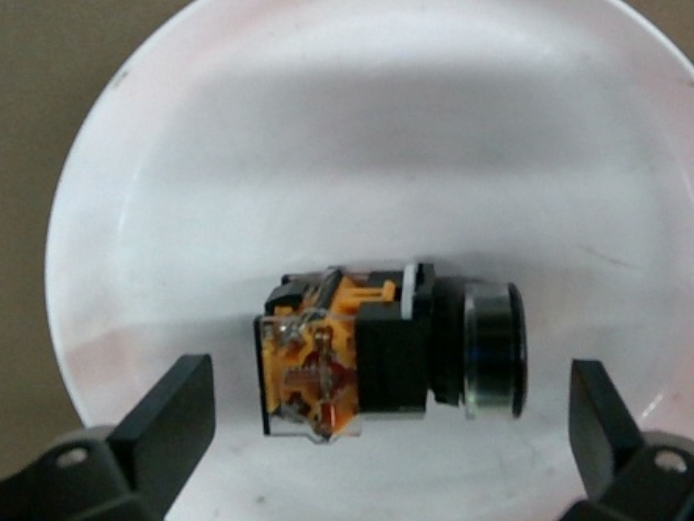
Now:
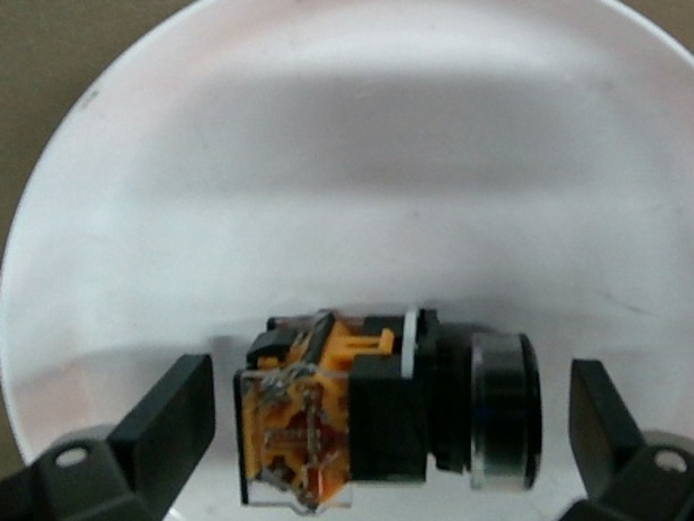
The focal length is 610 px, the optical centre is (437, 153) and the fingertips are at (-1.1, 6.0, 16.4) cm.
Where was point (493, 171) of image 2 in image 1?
[484, 139]
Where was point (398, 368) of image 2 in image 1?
[399, 312]
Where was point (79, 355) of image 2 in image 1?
[117, 310]
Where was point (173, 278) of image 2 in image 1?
[197, 241]
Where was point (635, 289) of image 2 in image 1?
[615, 244]
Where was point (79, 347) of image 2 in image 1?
[117, 303]
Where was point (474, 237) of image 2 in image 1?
[468, 201]
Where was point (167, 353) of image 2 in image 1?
[193, 309]
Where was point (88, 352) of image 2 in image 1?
[125, 308]
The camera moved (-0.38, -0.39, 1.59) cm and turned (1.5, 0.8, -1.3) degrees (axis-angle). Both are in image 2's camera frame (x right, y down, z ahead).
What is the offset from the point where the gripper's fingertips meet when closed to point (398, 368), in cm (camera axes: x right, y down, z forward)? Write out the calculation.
In image 1: (399, 312)
Lens distortion: small
Without the rotation = (399, 312) rotated by (-1.5, -0.8, 1.3) degrees = (386, 328)
Shift in y = 328 - 368 = -40 px
Pixels from centre = 328 - 153 = 175 px
Depth = (focal length * move down - pixels from centre * move ahead) / shift = (610 * (-0.39) - 175 * 1.59) / (-40) = (-237.9 - 278.25) / (-40) = -516.15 / (-40) = 12.9 cm
Right of the camera = (x - centre x) * depth / focal length = (398 - 437) * 12.9 / 610 = -0.8 cm
Down from the camera = (y - centre y) * depth / focal length = (368 - 153) * 12.9 / 610 = 4.5 cm
From the fingertips = (right, down, depth) - fingertips = (-0.8, 4.5, 12.9) - (-1.1, 6.0, 16.4) = (0.3, -1.5, -3.5) cm
Between the fingers? maybe
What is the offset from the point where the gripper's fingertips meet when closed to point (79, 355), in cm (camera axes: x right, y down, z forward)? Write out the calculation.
In image 1: (117, 310)
Lens distortion: small
Without the rotation = (117, 310) rotated by (-1.5, -0.8, 1.3) degrees = (100, 321)
Shift in y = 321 - 355 = -34 px
Pixels from centre = 321 - 153 = 168 px
Depth = (focal length * move down - pixels from centre * move ahead) / shift = (610 * (-0.39) - 168 * 1.59) / (-34) = (-237.9 - 267.12) / (-34) = -505.02 / (-34) = 14.9 cm
Right of the camera: about -8.9 cm
Down from the camera: about 5.0 cm
From the fingertips = (right, down, depth) - fingertips = (-8.9, 5.0, 14.9) - (-1.1, 6.0, 16.4) = (-7.8, -1.0, -1.5) cm
Between the fingers? no
